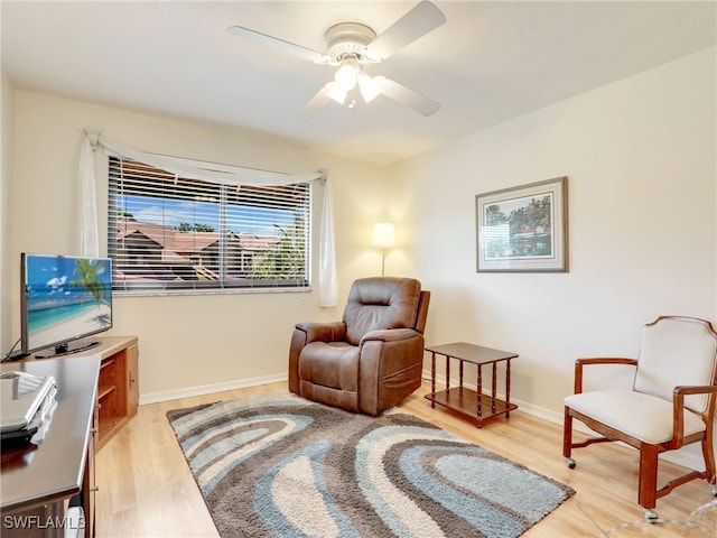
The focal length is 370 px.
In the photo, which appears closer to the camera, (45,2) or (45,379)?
(45,379)

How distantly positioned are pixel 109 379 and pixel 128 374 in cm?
13

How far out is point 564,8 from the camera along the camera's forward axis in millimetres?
1736

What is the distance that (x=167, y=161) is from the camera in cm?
306

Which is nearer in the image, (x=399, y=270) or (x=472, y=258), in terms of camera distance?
(x=472, y=258)

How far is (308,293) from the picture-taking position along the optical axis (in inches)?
150

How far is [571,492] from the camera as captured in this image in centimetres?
183

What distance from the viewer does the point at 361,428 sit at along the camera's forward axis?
253 cm

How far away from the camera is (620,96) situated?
2398 millimetres

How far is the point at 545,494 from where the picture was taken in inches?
71.3

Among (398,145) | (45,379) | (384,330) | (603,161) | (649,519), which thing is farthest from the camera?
(398,145)

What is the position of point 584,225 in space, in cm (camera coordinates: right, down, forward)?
(159, -30, 259)

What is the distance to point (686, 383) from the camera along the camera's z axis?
1.95 m

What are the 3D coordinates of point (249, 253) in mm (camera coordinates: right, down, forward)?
(-1049, -145, 3525)

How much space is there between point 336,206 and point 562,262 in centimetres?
227

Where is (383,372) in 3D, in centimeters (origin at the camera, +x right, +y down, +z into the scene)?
(19, 77, 272)

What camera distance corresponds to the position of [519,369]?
2.98m

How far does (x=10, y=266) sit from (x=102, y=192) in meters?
0.78

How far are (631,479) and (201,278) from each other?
3323 mm

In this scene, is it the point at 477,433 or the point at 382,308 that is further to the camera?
the point at 382,308

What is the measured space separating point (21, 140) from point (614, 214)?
410cm

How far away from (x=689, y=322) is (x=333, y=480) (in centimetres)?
214

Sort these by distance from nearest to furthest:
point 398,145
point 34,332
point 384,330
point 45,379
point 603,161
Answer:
point 45,379
point 34,332
point 603,161
point 384,330
point 398,145
